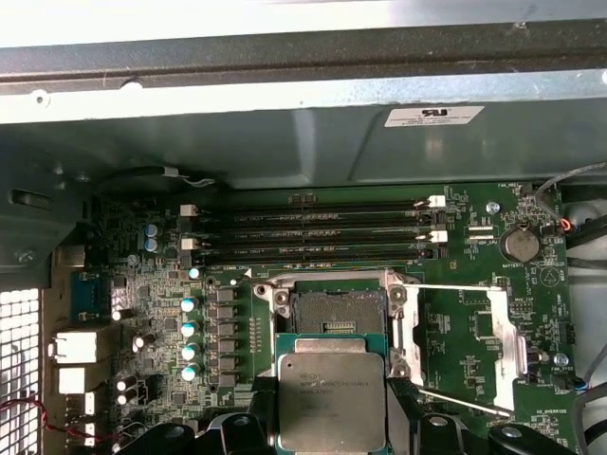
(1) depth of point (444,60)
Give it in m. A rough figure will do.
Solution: ~0.09 metres
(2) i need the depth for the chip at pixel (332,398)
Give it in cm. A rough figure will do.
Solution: ~14 centimetres
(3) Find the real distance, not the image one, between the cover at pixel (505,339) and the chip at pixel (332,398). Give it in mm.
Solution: ~92 millimetres
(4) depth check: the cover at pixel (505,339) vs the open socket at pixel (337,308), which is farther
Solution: The open socket
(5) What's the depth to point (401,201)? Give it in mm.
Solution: ~234 millimetres
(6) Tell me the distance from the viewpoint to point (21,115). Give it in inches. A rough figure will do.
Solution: ~4 inches
